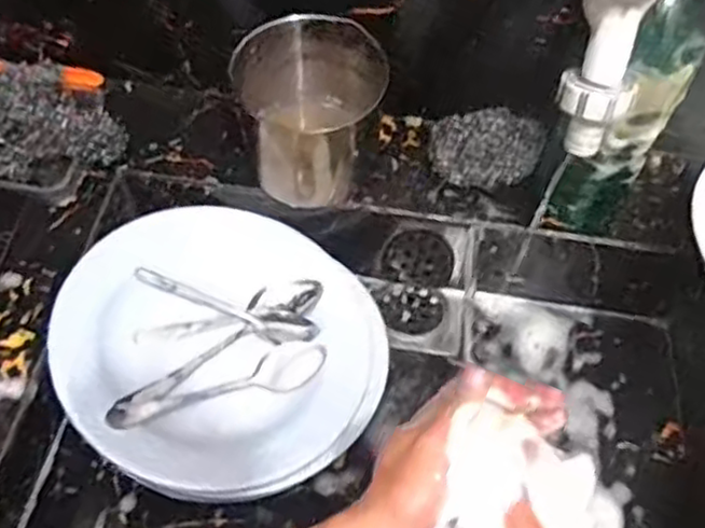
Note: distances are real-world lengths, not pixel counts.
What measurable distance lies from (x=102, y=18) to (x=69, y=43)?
6.4cm

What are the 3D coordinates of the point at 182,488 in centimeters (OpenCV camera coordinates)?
(-12.6, 16.7, 55.3)

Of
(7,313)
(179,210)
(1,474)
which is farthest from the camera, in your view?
(179,210)

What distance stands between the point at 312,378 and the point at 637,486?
0.953 ft

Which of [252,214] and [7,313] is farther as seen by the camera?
[252,214]

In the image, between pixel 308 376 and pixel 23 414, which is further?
pixel 308 376

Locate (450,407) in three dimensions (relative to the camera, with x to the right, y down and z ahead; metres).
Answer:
(0.057, 0.085, 0.438)

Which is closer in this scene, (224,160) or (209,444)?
(209,444)

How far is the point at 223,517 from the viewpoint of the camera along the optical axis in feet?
1.972

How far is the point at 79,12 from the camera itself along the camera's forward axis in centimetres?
65.4

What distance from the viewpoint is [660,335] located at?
72.2 cm

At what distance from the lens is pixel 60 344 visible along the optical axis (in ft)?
1.891

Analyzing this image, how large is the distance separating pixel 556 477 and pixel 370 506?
109 mm

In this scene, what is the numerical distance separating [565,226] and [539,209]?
0.088ft

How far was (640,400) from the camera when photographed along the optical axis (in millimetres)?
681

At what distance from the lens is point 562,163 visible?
63.8cm

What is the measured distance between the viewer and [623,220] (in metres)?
0.645

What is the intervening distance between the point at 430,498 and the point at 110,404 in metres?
0.274

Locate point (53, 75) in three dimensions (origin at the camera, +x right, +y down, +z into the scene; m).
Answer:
(-0.253, -0.159, 0.631)

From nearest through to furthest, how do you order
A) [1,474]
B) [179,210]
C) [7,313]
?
[1,474] → [7,313] → [179,210]

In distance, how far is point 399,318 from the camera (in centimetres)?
72.9

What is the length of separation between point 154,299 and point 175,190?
10.5 cm

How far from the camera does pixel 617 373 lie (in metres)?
0.693
